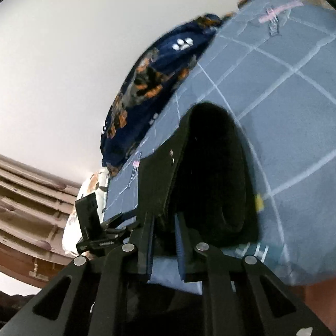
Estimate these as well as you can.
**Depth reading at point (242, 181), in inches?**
6in

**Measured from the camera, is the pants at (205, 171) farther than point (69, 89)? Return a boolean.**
False

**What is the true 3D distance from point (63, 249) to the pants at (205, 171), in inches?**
50in

